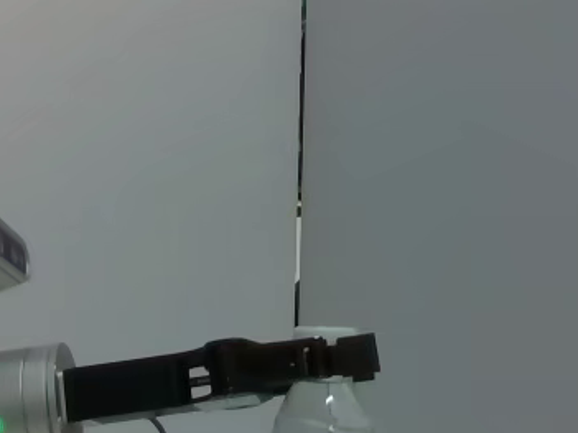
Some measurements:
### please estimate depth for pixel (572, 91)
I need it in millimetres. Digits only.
675

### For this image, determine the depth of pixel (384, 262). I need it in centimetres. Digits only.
83.2

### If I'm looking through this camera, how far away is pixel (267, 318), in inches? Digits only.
36.4

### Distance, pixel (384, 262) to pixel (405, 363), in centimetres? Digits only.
8.8

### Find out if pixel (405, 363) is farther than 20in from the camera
yes

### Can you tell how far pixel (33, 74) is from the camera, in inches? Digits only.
33.6

